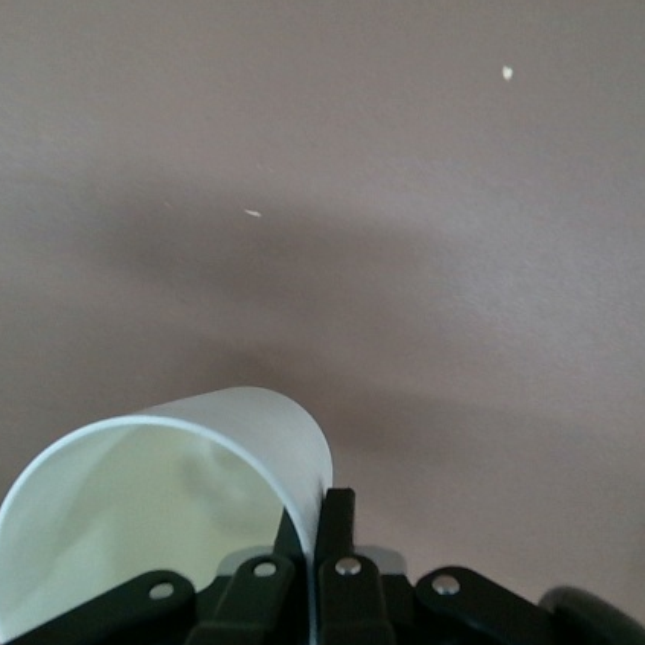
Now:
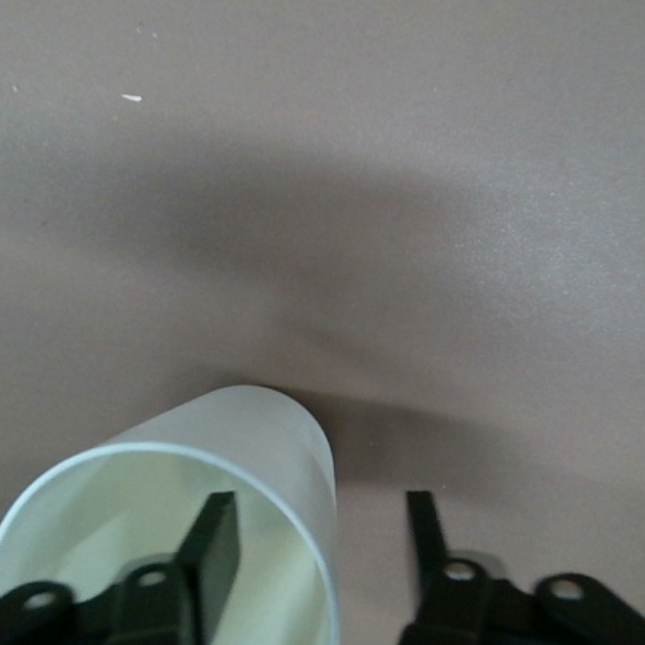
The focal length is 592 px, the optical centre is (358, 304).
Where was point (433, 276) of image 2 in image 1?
[468, 343]
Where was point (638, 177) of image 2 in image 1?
[612, 274]
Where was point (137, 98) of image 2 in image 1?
[256, 214]
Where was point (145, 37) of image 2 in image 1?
[263, 172]
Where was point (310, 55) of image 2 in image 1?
[381, 187]
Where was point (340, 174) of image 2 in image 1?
[401, 270]
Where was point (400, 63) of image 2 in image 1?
[445, 193]
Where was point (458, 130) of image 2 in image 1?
[485, 240]
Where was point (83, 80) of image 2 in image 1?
[217, 200]
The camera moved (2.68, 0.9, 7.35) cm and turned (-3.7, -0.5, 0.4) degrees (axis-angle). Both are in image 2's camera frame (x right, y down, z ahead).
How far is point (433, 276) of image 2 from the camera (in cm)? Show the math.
In image 1: (468, 343)
Lens distortion: small
Without the rotation = (468, 343) rotated by (3.7, 0.5, -0.4) degrees = (473, 304)
Parallax in x = 473 - 433 = 40 px
Pixels from centre = 473 - 358 = 115 px
Depth = (focal length × move right - pixels from centre × move ahead) / parallax = (592 × 2.68 - 115 × 7.35) / 40 = (1586.56 - 845.25) / 40 = 741.31 / 40 = 18.5 cm
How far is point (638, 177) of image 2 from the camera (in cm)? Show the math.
In image 1: (612, 274)
Lens distortion: small
Without the rotation = (612, 274) rotated by (3.7, 0.5, -0.4) degrees = (619, 233)
Parallax in y = 233 - 177 = 56 px
Pixels from centre = 233 - 304 = -71 px
Depth = (focal length × move down - pixels from centre × move ahead) / parallax = (592 × 0.9 - (-71) × 7.35) / 56 = (532.8 - (-521.85)) / 56 = 1054.65 / 56 = 18.8 cm
